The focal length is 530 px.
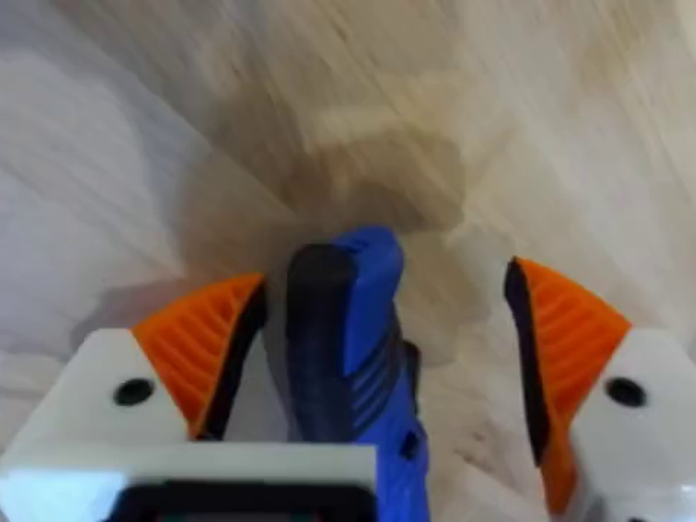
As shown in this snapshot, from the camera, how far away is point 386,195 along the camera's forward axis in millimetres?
211

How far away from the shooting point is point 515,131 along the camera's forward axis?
0.22 meters

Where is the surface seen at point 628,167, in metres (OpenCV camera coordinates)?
(0.139, -0.047, 0.259)

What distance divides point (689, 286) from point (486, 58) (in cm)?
21.1

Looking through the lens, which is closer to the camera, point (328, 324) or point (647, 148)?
point (328, 324)

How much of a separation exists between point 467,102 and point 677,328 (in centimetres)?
22.5

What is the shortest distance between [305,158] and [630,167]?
0.555 ft

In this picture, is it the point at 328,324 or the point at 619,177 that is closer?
the point at 328,324

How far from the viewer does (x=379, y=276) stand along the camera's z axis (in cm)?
19.4

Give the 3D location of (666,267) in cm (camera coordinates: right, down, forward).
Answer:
(18.3, 0.4, 30.0)

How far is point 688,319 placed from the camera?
1.078 feet

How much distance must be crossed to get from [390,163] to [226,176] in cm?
6.3

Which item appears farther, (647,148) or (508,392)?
(508,392)

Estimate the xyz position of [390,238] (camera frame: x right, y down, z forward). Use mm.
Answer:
(16, -9, 203)

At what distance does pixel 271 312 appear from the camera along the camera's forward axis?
21.6 cm

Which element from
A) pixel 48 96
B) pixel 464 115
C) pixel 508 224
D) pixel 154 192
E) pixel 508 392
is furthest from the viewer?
pixel 508 392

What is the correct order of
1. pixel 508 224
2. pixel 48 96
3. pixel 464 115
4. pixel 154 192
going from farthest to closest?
pixel 508 224 → pixel 464 115 → pixel 154 192 → pixel 48 96

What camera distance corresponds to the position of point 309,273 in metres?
0.19

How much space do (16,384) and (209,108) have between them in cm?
11.4

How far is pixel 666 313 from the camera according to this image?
317 mm

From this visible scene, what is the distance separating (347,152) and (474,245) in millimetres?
78

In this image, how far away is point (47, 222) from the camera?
16.8cm

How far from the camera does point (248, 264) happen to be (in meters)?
0.20
